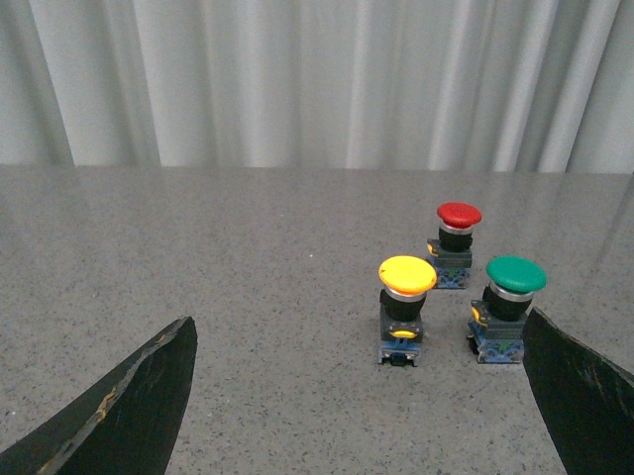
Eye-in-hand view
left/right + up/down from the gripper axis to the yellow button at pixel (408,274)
Right 5.3 cm and down 8.2 cm
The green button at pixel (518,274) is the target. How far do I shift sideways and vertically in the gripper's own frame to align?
Right 12.8 cm and down 8.2 cm
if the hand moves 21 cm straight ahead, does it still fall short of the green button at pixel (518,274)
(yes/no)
No
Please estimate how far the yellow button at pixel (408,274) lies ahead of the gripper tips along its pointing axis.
14.3 cm
